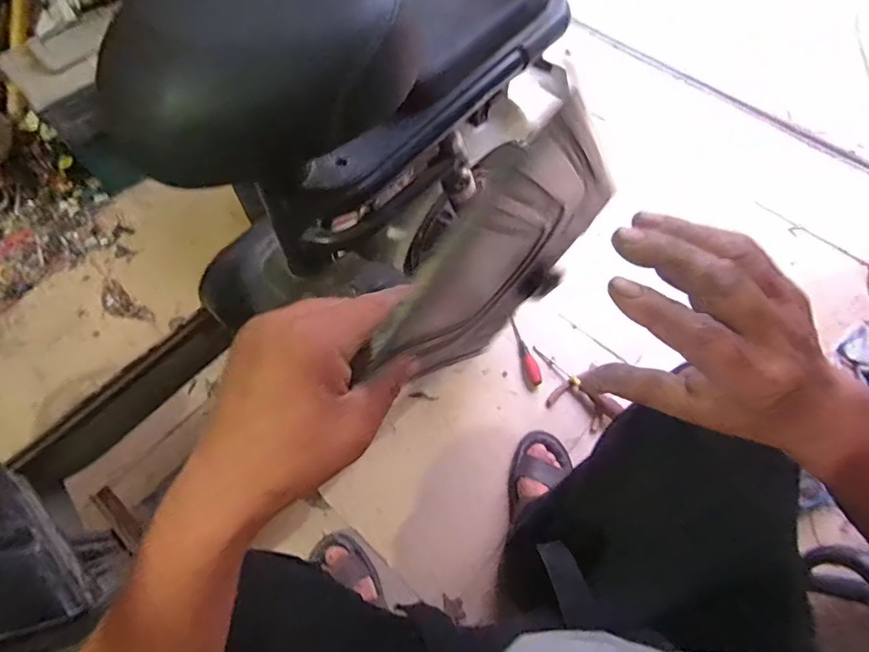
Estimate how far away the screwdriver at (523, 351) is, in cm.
100.1
